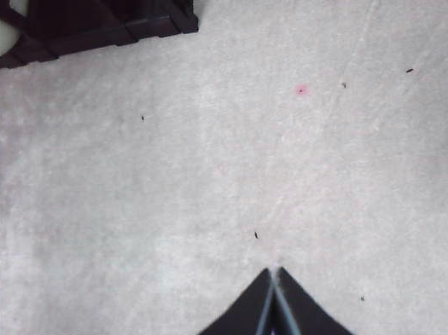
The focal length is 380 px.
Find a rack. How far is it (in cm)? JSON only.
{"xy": [99, 20], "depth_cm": 38.5}
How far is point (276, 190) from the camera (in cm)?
33.3
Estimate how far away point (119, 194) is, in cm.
37.6
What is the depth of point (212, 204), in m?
0.348
